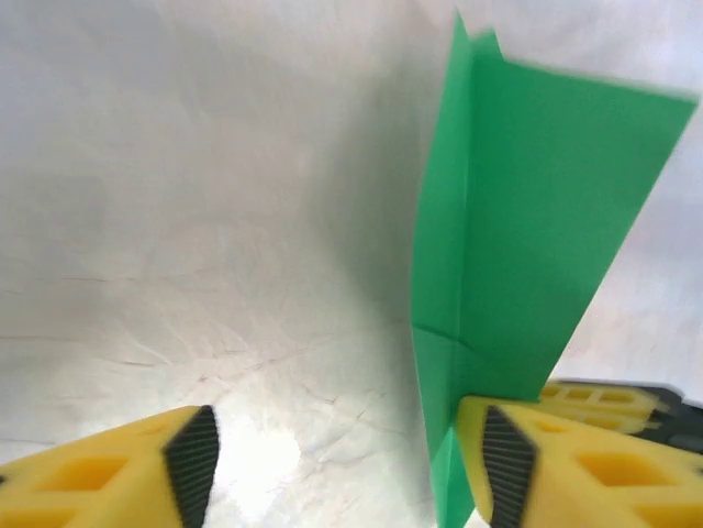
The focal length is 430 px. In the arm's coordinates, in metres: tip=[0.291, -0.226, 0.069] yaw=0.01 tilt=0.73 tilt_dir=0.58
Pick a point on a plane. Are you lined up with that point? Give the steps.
Plane: pixel (526, 220)
Spot straight below the gripper: (244, 366)
Error right in the image: about 0.076 m
Error up in the image: about 0.045 m
Image right, in the arm's axes = (cos(yaw), sin(yaw)) = (cos(0.01), sin(0.01)) = (1.000, 0.010)
Image up, in the arm's axes = (-sin(yaw), cos(yaw)) = (-0.010, 1.000)
Move = error right * image right + error up * image up = 0.076 * (1.000, 0.010) + 0.045 * (-0.010, 1.000) = (0.076, 0.046) m
New position = tip + move = (0.291, -0.226) + (0.076, 0.046) = (0.367, -0.180) m
Distance to move = sqrt(0.076^2 + 0.046^2) = 0.089 m
Lined up (within 0.02 m)? 0.089 >= 0.02, so no
